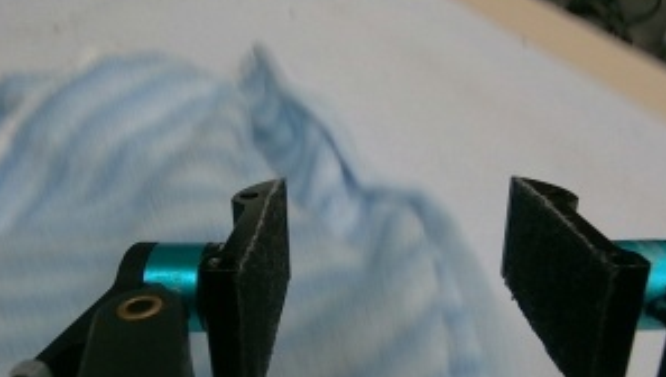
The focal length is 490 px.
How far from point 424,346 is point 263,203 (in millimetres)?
123

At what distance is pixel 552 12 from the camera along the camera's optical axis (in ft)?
1.064

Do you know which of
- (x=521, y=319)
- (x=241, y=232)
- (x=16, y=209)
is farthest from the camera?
(x=16, y=209)

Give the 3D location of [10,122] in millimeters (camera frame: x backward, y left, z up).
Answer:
(-257, 167, 34)

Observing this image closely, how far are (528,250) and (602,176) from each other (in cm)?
17.6

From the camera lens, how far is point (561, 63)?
11.50 inches

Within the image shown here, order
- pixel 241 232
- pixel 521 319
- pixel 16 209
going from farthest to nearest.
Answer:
pixel 16 209, pixel 521 319, pixel 241 232

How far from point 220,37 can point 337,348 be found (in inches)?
8.00

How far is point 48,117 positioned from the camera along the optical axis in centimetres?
25.8

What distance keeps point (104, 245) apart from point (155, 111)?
82 millimetres

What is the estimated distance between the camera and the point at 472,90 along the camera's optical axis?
0.908 feet

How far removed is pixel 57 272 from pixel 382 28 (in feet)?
0.740

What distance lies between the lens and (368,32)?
1.003 ft

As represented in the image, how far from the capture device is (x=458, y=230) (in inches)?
8.75

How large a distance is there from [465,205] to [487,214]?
11mm

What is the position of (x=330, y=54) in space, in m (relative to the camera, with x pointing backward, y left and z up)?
(-0.293, 0.001, 0.079)

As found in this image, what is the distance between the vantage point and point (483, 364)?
0.187 meters

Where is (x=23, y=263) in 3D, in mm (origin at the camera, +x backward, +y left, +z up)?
(-209, 131, -32)

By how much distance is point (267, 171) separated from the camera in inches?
9.48

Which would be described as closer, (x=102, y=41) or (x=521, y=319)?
(x=521, y=319)

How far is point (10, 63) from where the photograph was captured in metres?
0.283

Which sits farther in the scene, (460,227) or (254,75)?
(254,75)

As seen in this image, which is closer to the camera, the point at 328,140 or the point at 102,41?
the point at 328,140
